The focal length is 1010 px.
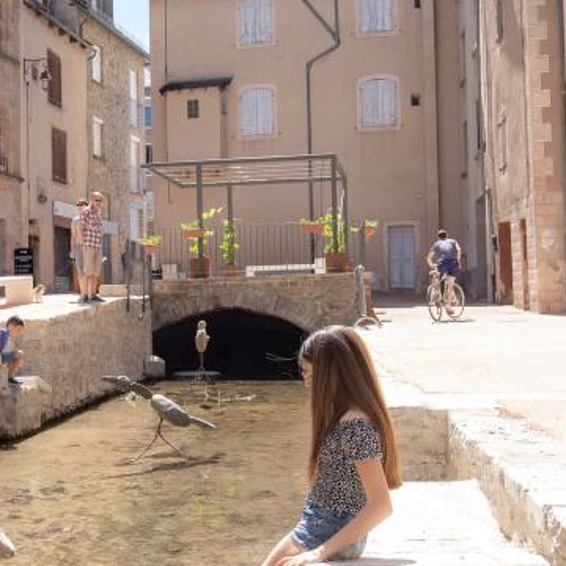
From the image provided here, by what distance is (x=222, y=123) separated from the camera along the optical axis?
27.1 metres

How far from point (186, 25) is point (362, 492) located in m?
26.1

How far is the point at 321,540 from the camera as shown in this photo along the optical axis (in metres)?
3.01

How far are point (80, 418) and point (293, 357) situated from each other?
8.28 metres

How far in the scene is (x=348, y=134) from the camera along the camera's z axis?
86.9 feet

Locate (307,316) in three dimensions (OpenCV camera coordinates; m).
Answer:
(0.40, 0.55, 16.58)

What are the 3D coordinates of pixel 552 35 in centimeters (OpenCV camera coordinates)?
(417, -383, 1550)

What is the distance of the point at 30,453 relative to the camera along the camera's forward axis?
9.82 meters

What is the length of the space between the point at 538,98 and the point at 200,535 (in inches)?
437

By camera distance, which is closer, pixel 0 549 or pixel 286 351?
pixel 0 549

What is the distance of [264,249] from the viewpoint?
25.6 m

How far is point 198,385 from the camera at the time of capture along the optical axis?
1649 cm

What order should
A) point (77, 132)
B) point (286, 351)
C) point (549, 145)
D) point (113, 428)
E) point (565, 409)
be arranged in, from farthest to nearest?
point (77, 132) > point (286, 351) > point (549, 145) > point (113, 428) > point (565, 409)

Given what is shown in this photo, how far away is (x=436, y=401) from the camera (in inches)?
192

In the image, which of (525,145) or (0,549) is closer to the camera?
(0,549)

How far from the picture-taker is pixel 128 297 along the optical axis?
1497cm

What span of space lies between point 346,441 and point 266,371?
17.0 m

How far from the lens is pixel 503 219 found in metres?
18.9

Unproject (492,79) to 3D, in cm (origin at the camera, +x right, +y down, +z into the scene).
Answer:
(411, -399, 1968)

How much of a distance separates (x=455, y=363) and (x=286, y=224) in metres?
17.0

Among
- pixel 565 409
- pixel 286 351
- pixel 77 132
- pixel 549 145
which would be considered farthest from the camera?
pixel 77 132

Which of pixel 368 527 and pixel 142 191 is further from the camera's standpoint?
pixel 142 191

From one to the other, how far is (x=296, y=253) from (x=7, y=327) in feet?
51.0
